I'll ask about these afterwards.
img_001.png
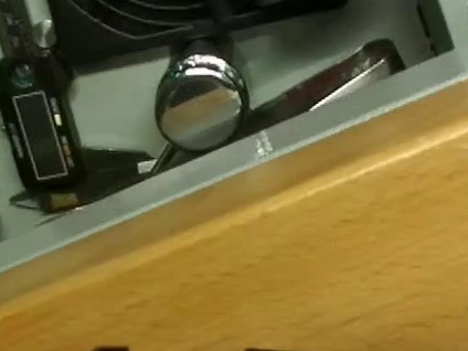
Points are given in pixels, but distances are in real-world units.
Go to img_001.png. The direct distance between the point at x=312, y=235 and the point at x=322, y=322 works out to 2.9 cm.
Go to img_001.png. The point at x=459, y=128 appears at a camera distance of 22.6 cm.
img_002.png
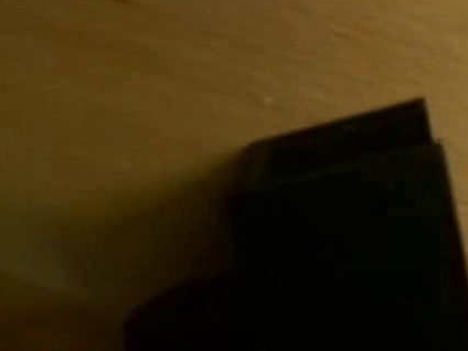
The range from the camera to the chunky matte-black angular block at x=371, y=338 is 12.5 cm.
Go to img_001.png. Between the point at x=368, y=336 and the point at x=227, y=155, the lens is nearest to the point at x=368, y=336.
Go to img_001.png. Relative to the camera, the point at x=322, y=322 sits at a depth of 24.5 cm.
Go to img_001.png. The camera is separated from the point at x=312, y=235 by 23.6 cm.
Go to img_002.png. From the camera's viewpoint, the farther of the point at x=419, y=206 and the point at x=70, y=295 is the point at x=70, y=295.
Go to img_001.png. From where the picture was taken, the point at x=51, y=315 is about 24.7 cm away.
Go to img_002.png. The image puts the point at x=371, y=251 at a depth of 12.3 cm.
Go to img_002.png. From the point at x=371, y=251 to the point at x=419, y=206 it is 1.0 cm.
